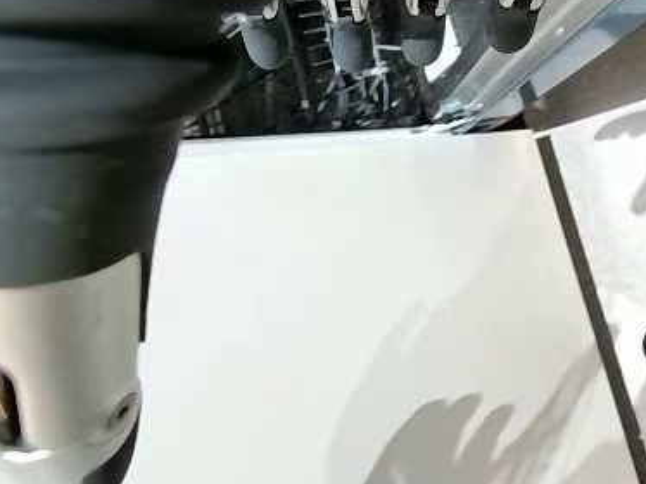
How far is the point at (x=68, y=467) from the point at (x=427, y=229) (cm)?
approx. 41.3 centimeters
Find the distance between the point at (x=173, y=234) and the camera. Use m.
approx. 0.328 meters
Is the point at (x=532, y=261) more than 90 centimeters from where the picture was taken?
no
